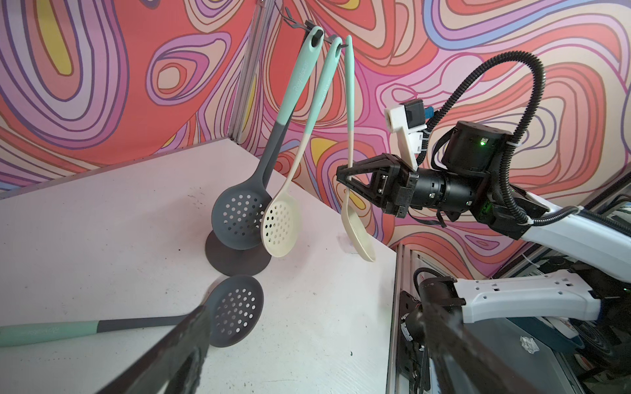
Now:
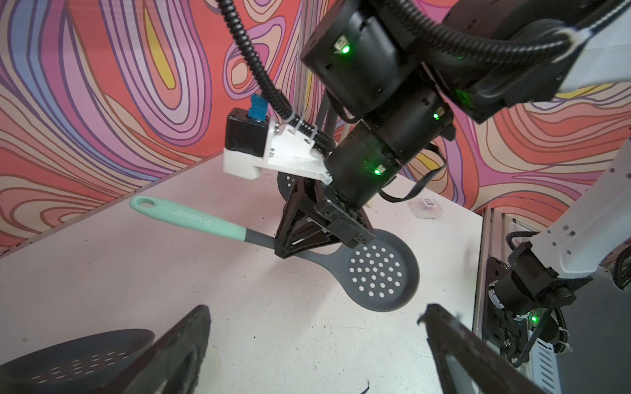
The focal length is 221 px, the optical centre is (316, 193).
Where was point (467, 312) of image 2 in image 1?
[384, 347]
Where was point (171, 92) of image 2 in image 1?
[63, 79]
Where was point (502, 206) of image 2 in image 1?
[410, 243]
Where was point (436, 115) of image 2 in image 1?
moved
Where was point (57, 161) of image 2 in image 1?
out of view
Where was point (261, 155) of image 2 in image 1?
moved
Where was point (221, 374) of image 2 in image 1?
out of view
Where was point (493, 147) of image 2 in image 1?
hidden
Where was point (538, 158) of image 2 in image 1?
hidden
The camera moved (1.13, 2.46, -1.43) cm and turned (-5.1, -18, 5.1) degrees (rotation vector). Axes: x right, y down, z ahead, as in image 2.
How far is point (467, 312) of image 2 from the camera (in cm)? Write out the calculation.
Match in image 1: (384, 347)
Lens distortion: small, but non-square pixels can throw off triangulation
Depth ≈ 42.3 cm
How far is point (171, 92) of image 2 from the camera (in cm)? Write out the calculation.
Match in image 1: (63, 79)
Lens distortion: small, but non-square pixels can throw off triangulation
Depth ≈ 50.9 cm
